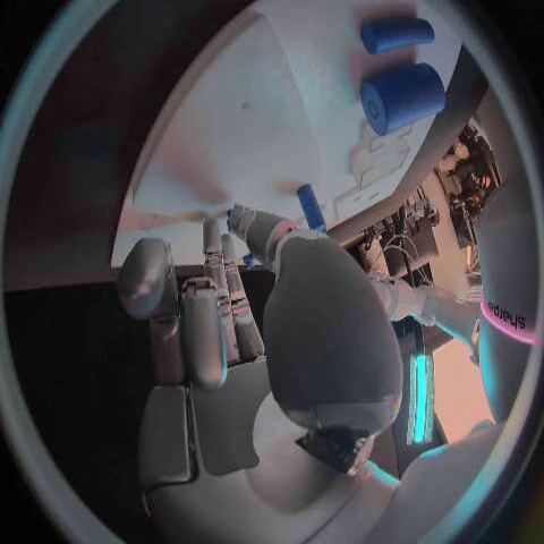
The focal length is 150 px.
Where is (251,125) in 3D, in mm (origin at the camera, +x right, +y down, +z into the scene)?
(-9, -67, 73)

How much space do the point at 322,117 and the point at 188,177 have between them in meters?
0.097

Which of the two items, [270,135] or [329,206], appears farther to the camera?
[329,206]

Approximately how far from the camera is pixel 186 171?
0.266 ft

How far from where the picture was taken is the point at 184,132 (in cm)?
5.9

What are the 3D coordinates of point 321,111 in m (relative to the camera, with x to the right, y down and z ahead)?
(0.037, -0.087, 0.079)

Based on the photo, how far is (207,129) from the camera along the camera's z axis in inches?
2.54

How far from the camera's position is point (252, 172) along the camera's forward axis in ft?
0.356

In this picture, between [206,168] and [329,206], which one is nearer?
[206,168]

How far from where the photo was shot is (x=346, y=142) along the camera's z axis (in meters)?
0.110

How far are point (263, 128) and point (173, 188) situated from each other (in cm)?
6.6

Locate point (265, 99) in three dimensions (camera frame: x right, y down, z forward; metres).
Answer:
(-0.001, -0.071, 0.060)

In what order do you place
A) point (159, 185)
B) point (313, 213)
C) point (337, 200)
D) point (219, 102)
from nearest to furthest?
point (219, 102) → point (159, 185) → point (313, 213) → point (337, 200)

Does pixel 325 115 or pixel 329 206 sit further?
pixel 329 206

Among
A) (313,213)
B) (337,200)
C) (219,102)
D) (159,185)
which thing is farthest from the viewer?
(337,200)

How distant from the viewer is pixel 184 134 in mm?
60

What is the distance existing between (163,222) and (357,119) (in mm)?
174

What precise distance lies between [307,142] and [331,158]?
1.53 inches

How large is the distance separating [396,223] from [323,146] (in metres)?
0.842

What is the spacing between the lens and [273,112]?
0.070m

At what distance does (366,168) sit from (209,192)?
0.158 m

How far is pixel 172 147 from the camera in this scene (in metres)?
0.063

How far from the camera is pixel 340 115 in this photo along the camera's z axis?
8.3 centimetres
